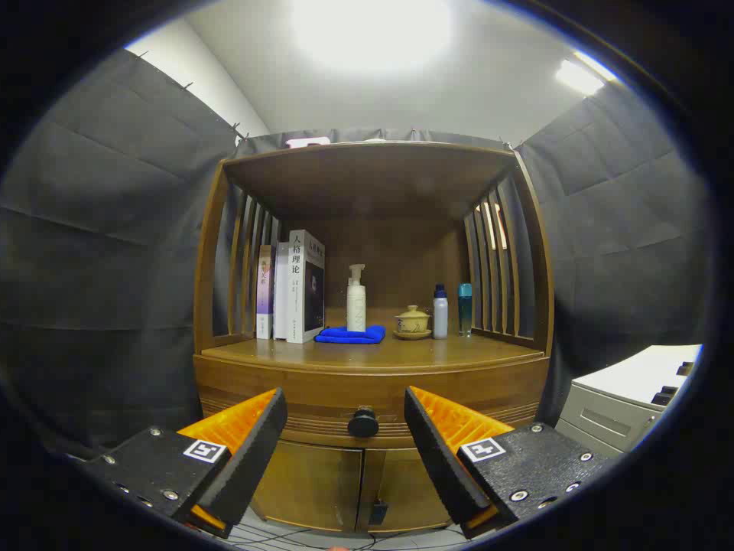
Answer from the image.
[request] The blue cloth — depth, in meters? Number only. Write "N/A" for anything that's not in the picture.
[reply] 0.50
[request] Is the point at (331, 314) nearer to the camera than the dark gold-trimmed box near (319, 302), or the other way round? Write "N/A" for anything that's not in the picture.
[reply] N/A
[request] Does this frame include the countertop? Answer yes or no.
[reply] yes
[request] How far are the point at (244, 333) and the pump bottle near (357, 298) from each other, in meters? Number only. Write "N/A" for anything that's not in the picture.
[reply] 0.26
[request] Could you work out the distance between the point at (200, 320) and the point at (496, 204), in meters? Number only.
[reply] 0.64
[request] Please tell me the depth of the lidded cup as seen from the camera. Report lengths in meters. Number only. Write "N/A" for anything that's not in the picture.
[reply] 0.54
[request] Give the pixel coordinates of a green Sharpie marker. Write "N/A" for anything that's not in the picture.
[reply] N/A
